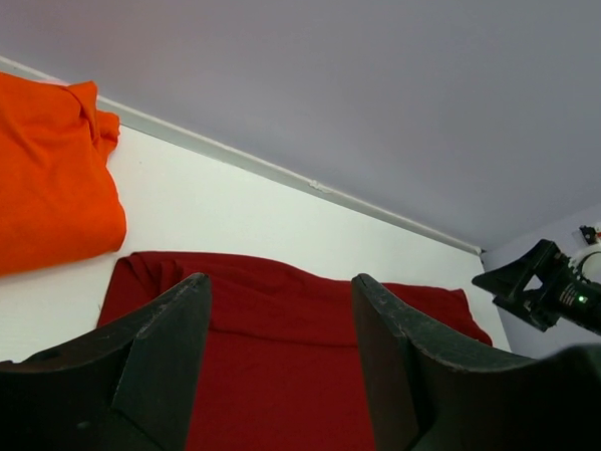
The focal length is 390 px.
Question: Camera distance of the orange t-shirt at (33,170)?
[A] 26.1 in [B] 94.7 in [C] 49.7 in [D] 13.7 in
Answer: D

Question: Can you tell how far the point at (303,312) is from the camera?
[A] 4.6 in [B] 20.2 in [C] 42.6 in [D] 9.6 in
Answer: B

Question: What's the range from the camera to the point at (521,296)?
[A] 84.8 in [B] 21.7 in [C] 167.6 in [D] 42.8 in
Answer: B

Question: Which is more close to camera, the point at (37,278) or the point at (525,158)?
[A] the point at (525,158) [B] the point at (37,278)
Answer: B

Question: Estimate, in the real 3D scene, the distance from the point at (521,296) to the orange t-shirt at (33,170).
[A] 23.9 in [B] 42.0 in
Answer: A

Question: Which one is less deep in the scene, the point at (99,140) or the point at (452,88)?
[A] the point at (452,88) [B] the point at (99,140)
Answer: B

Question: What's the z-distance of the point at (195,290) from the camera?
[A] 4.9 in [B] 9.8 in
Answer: A

